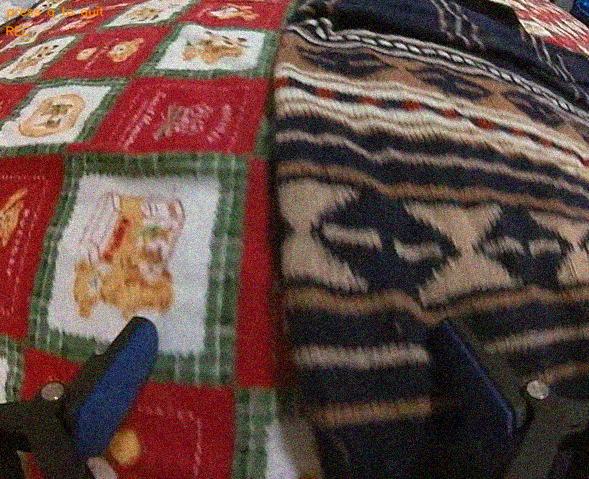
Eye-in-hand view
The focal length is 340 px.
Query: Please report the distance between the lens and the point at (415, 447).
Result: Approximately 3.2 inches.
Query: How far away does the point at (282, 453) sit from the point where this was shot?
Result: Approximately 3.8 inches.
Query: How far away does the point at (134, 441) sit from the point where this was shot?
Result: Depth: 3.7 inches.
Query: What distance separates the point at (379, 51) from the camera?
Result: Close to 8.0 inches.
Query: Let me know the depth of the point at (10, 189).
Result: Roughly 5.2 inches.
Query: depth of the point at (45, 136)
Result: It's about 5.9 inches away.
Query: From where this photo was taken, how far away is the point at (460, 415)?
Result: Close to 3.5 inches.
